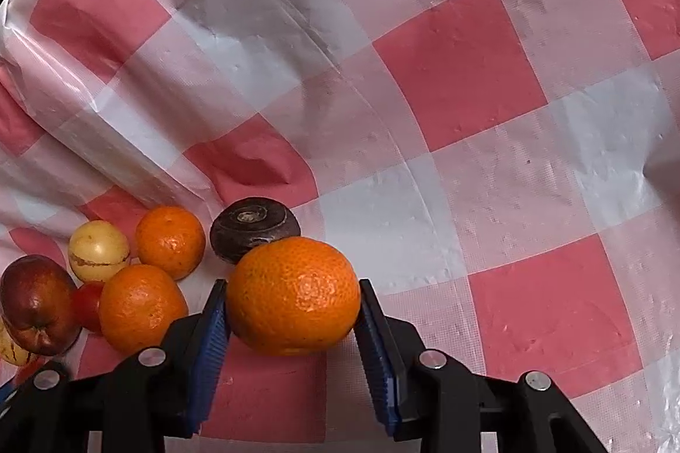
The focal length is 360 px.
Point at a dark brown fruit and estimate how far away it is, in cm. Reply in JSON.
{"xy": [255, 221], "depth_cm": 15.7}
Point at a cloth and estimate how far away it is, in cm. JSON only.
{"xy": [476, 42], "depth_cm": 11.6}
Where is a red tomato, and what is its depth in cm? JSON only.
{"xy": [86, 298], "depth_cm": 18.1}
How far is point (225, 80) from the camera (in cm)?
14.2
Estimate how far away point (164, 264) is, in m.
0.174
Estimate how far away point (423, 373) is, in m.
0.070
